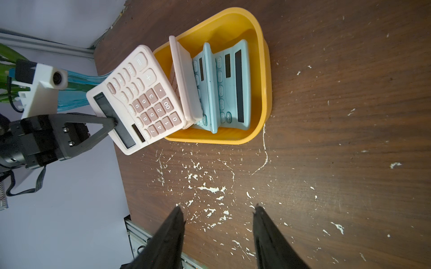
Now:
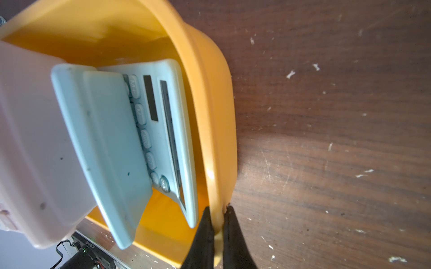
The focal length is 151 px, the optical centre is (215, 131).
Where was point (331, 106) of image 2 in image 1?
[322, 82]
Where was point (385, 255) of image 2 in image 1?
[386, 164]
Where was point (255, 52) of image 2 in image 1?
[280, 67]
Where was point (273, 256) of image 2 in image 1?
[315, 196]
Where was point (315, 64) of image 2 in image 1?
[309, 66]
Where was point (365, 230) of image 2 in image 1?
[366, 149]
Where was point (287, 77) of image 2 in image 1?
[297, 74]
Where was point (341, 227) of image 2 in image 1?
[352, 152]
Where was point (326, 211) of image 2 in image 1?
[339, 144]
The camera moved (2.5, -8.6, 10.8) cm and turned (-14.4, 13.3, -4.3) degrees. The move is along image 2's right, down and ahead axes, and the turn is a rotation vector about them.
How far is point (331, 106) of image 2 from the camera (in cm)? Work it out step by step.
Match in image 1: (322, 82)
Lens distortion: small
Corrected for the turn = (322, 82) rotated by (14.4, -13.3, 4.3) degrees = (289, 53)
Parallax in y = 53 - 106 = -53 px
Pixels from centre = 53 - 131 = -78 px
Depth = (focal length * move down - pixels from centre * move ahead) / parallax = (151 * (-8.6) - (-78) * 10.8) / (-53) = (-1298.6 - (-842.4)) / (-53) = -456.2 / (-53) = 8.6 cm
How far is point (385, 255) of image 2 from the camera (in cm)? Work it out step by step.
Match in image 1: (386, 164)
Lens distortion: small, but non-square pixels can throw off triangulation
Depth ~ 11.1 cm
